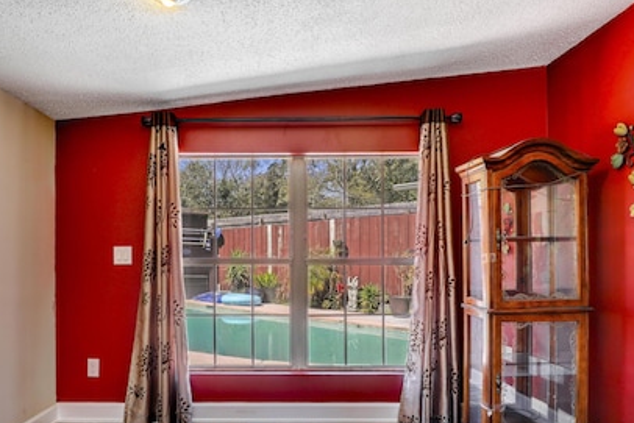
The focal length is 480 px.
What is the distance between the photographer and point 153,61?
2.54 meters

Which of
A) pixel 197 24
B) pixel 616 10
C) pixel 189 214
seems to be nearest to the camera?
pixel 197 24

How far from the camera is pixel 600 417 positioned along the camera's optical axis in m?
2.76

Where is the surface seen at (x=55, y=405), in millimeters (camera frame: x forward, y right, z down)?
(3052, -1807, 1335)

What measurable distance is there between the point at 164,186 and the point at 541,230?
2303 mm

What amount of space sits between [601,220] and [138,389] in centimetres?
299

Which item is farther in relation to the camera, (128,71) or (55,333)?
(55,333)

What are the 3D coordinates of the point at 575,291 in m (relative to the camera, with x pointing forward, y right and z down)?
(2.74, 1.41, 0.45)

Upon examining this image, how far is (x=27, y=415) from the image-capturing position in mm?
2747

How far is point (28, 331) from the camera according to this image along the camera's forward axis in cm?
282

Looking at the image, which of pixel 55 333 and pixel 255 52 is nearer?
pixel 255 52

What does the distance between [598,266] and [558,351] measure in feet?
1.80

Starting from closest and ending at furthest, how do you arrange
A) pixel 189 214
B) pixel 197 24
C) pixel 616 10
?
pixel 197 24, pixel 616 10, pixel 189 214

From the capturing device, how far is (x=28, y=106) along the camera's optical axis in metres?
2.95

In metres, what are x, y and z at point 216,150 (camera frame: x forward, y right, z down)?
(3.30, -0.71, -0.42)

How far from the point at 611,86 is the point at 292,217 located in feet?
6.52

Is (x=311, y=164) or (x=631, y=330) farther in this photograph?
(x=311, y=164)

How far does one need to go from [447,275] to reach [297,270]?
3.26 ft

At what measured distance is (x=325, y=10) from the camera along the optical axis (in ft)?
7.36

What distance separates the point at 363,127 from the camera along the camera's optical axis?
133 inches

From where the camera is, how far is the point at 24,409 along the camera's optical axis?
272 centimetres

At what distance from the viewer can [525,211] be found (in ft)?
9.28

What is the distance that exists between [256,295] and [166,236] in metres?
0.76
